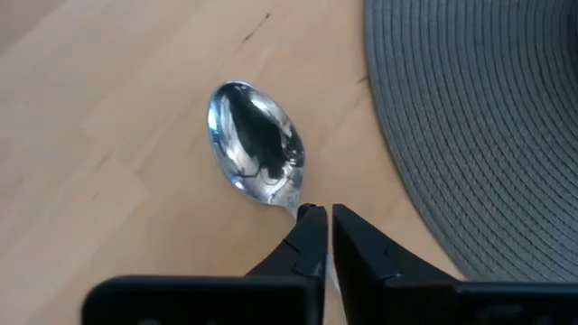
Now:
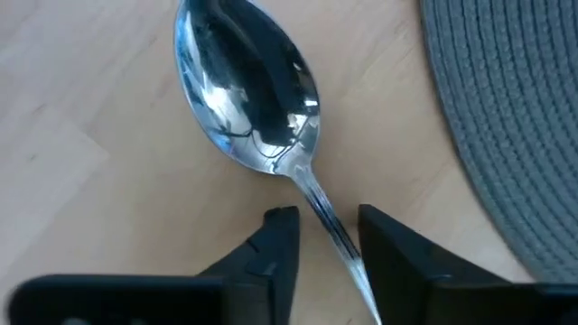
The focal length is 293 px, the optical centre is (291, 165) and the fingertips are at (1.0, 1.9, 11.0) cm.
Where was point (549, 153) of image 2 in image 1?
[472, 188]
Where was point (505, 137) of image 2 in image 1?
[439, 176]
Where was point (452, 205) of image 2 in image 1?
[403, 226]
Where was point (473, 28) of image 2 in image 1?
[409, 102]
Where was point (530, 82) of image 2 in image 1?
[452, 138]
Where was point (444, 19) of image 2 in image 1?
[388, 96]
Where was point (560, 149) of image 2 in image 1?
[480, 185]
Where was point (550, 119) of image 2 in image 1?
[470, 164]
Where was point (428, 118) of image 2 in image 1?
[383, 163]
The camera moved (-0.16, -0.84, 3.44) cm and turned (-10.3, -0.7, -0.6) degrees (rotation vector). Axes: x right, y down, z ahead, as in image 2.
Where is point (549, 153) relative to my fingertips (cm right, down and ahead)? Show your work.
In image 1: (472, 188)
Lens distortion: small
With the camera's turn undone = (472, 188) rotated by (10.3, 0.7, 0.6) degrees = (477, 137)
Shift in x = 477 − 549 = -72 px
Pixels from centre = 477 − 291 = 186 px
Depth = (focal length × move right − pixels from centre × move ahead) ÷ shift = (293 × (-0.16) − 186 × 3.44) ÷ (-72) = (-46.88 − 639.84) ÷ (-72) = -686.72 ÷ (-72) = 9.5 cm
Right of the camera = (x − centre x) × depth ÷ focal length = (549 − 291) × 9.5 ÷ 293 = 8.4 cm
Down from the camera = (y − centre y) × depth ÷ focal length = (153 − 165) × 9.5 ÷ 293 = -0.4 cm
From the fingertips = (right, down, depth) − fingertips = (8.4, -0.4, 9.5) − (1.0, 1.9, 11.0) = (7.4, -2.3, -1.5) cm
Is that point where the fingertips would close? no
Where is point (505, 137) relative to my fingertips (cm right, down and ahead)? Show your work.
In image 1: (439, 176)
Lens distortion: small
With the camera's turn undone = (439, 176) rotated by (10.3, 0.7, 0.6) degrees = (445, 125)
Shift in x = 445 − 505 = -60 px
Pixels from centre = 445 − 291 = 154 px
Depth = (focal length × move right − pixels from centre × move ahead) ÷ shift = (293 × (-0.16) − 154 × 3.44) ÷ (-60) = (-46.88 − 529.76) ÷ (-60) = -576.64 ÷ (-60) = 9.6 cm
Right of the camera = (x − centre x) × depth ÷ focal length = (505 − 291) × 9.6 ÷ 293 = 7.0 cm
Down from the camera = (y − centre y) × depth ÷ focal length = (137 − 165) × 9.6 ÷ 293 = -0.9 cm
From the fingertips = (right, down, depth) − fingertips = (7.0, -0.9, 9.6) − (1.0, 1.9, 11.0) = (6.0, -2.8, -1.4) cm
Is that point where the fingertips would close? no
